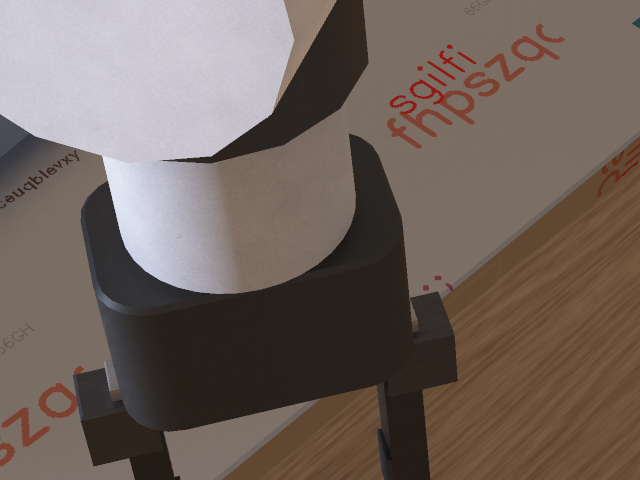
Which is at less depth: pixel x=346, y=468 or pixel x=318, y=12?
The nearer to the camera, of pixel x=346, y=468 and pixel x=318, y=12, is pixel x=318, y=12.
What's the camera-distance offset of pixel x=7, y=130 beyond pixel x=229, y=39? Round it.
The range offset of pixel x=7, y=130 beyond pixel x=229, y=39 is 0.67 meters.
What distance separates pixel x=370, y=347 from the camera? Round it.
The camera sees pixel x=370, y=347 at a depth of 0.55 meters.
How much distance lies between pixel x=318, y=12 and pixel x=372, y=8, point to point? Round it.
The direct distance between pixel x=318, y=12 and pixel x=372, y=8 works out to 0.76 meters.
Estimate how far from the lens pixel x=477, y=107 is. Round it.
The range from the camera to pixel x=477, y=107 is 1.12 meters.
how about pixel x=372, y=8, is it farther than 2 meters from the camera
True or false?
False.
